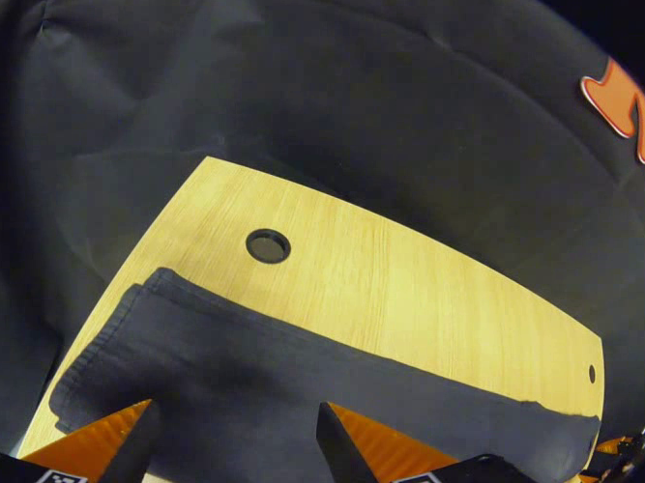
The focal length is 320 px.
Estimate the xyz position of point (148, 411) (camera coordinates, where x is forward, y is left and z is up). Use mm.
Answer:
(109, 79, -92)

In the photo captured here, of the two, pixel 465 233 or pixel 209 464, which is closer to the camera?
pixel 209 464

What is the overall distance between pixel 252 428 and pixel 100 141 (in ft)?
1.778

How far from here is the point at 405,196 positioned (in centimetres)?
47.3

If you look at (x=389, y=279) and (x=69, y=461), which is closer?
(x=69, y=461)

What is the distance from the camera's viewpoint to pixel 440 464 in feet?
0.255

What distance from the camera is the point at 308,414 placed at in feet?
0.779

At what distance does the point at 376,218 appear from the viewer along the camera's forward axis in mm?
461

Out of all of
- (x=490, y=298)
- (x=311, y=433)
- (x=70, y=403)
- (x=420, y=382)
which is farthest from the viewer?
(x=490, y=298)

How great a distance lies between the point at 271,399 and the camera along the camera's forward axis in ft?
0.771

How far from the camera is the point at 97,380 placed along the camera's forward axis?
176mm

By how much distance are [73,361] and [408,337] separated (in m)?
0.350

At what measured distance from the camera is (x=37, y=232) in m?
0.430

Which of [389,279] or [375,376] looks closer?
[375,376]

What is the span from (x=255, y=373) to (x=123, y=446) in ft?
0.595

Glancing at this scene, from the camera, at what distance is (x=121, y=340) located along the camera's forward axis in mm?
211

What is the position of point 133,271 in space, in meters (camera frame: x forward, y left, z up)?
(0.270, 0.189, -0.031)

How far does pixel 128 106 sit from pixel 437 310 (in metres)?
0.580

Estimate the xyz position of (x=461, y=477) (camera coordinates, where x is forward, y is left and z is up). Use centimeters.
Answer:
(6.2, -5.2, -7.7)

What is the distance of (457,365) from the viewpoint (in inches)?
13.40

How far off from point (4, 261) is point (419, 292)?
2.347 feet

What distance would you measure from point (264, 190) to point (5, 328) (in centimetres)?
64.1

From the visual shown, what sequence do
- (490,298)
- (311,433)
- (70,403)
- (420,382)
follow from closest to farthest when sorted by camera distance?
(70,403), (311,433), (420,382), (490,298)
